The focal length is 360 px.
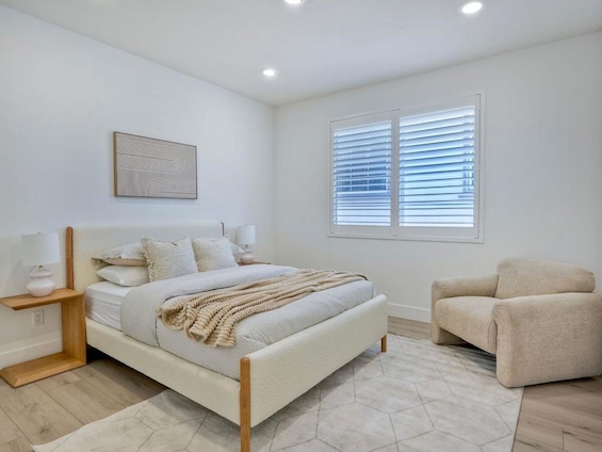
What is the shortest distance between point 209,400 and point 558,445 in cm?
183

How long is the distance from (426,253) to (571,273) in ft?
4.43

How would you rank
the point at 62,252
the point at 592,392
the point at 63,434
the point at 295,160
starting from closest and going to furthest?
the point at 63,434 → the point at 592,392 → the point at 62,252 → the point at 295,160

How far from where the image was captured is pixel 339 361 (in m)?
2.41

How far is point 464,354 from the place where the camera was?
9.79ft

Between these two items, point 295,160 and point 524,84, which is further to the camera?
point 295,160

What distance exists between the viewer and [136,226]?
11.2ft

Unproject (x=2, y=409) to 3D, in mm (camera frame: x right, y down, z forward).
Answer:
(-1816, 1119, 2194)

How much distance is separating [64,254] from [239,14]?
7.77 ft

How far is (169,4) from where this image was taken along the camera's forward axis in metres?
2.57

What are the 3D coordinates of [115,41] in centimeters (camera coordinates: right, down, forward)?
(-162, -161, 314)

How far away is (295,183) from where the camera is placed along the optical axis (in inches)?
191

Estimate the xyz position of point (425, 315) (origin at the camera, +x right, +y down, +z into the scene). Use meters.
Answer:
(1.34, 0.96, 3.86)

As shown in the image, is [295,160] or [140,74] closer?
[140,74]

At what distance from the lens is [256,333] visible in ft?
6.16

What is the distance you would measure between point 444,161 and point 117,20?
3.16m

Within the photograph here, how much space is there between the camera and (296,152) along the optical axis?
190 inches

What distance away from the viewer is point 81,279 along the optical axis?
9.88ft

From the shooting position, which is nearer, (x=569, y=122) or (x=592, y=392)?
(x=592, y=392)

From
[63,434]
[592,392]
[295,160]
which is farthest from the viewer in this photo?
[295,160]

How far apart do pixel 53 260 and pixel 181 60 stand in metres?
2.17

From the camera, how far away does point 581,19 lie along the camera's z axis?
2.74m

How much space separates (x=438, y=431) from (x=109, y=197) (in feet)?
10.3
